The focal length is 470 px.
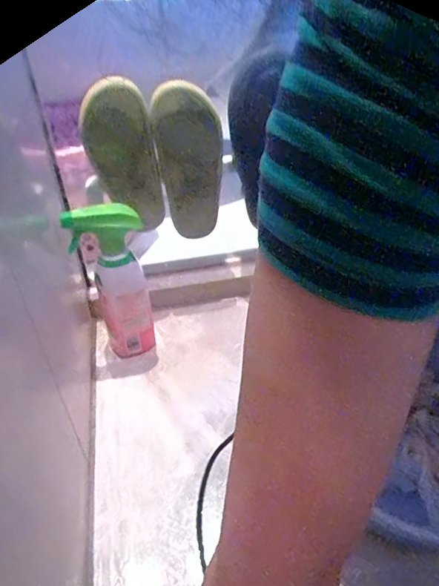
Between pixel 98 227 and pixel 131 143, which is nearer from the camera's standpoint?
pixel 98 227

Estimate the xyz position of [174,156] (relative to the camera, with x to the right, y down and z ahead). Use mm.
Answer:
(-60, -184, 628)

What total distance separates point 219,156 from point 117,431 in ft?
1.29

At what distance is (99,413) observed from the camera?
596 millimetres

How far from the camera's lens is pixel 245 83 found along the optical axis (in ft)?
2.02

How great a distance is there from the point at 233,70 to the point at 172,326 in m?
0.37

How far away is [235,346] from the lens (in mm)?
672

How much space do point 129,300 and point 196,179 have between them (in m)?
0.20

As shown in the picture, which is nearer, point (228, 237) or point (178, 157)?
point (178, 157)

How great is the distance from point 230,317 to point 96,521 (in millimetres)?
336

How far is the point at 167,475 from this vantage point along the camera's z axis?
537 mm

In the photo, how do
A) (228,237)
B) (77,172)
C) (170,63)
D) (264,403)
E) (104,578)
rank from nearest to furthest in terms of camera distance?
(264,403) → (104,578) → (170,63) → (77,172) → (228,237)

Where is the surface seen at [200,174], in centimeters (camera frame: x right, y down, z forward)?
(-2.6, -16.5, 65.2)

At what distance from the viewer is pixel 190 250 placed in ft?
3.07

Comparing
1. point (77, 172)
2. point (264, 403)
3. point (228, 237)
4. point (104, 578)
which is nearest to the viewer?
point (264, 403)

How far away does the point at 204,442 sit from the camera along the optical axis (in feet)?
1.86

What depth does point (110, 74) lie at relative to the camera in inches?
21.80

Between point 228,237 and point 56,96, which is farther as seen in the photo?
point 228,237

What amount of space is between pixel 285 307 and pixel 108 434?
0.42m

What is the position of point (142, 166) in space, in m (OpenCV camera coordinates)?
(-0.107, -0.176, 0.649)

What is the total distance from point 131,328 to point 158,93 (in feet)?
1.01

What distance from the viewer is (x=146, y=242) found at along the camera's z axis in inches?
33.99

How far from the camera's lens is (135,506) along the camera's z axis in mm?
510
